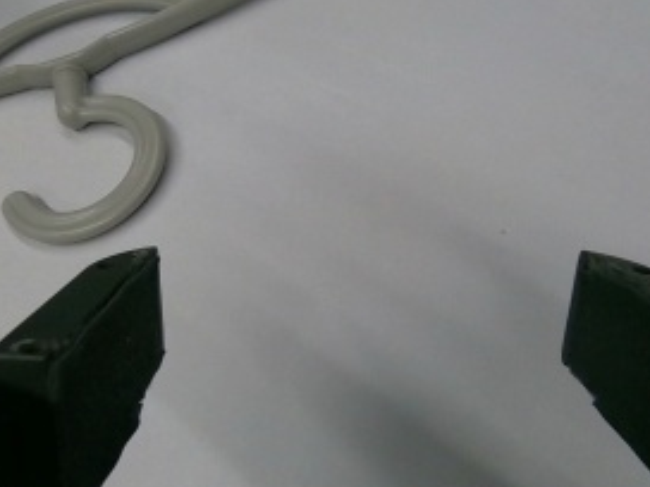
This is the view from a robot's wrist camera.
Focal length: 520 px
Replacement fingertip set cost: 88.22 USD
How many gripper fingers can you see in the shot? Two
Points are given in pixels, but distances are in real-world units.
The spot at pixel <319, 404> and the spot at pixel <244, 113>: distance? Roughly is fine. ~116 mm
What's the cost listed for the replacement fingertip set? 88.22 USD
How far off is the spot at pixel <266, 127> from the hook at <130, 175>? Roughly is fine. ~53 mm
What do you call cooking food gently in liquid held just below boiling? Simmering
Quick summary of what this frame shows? A grey plastic hanger with a curved hook lies at the upper left of a plain pale surface, with two dark gripper fingers at the lower left and right edges.
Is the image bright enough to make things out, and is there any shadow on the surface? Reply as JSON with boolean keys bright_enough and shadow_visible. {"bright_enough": true, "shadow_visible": true}
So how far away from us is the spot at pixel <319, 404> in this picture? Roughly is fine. ~145 mm
